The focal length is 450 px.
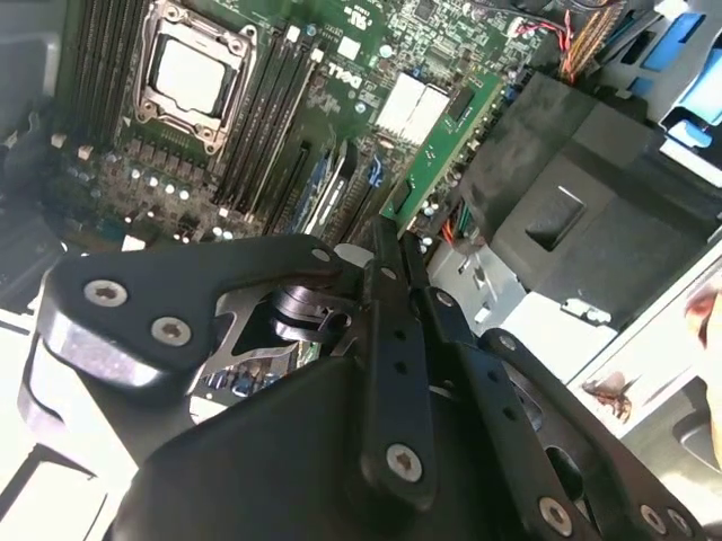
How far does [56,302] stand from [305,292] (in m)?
0.054

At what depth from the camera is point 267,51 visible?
0.320 meters

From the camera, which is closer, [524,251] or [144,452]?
[144,452]

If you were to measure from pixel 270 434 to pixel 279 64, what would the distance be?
31.1 centimetres

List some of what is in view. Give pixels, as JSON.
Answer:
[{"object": "stick", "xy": [449, 132]}]

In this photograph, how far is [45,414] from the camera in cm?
8.0

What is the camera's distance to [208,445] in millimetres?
62

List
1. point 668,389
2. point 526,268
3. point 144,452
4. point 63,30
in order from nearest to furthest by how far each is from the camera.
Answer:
point 144,452
point 526,268
point 63,30
point 668,389

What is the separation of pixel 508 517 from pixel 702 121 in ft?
0.747

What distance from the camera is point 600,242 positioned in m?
0.233

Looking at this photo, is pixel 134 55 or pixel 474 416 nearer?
pixel 474 416

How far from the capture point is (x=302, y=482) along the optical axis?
0.063m

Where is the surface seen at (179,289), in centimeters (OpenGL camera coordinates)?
(-3.3, -0.4, -8.2)

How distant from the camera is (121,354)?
0.067 m

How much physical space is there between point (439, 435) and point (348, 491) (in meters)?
0.025

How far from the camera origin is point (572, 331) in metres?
0.267

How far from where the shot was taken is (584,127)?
0.761 feet

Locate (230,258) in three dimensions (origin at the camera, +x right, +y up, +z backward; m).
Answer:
(-0.028, 0.002, -0.097)
